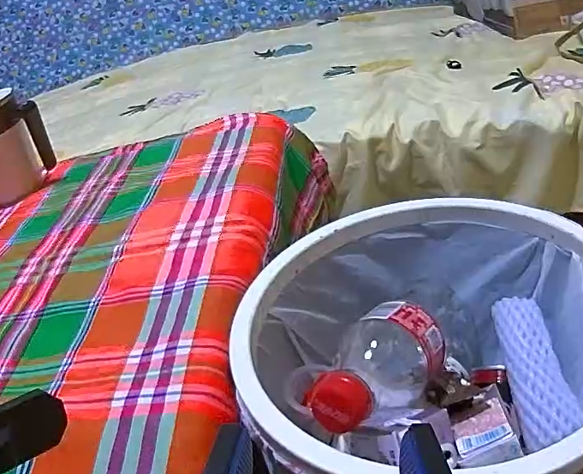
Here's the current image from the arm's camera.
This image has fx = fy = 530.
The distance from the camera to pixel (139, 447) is 9.4 in.
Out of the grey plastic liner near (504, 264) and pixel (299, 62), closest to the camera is the grey plastic liner near (504, 264).
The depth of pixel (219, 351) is 11.6 in.
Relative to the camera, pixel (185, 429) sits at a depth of 9.6 in.
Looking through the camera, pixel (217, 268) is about 14.1 in away.
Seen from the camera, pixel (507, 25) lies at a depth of 47.4 in.
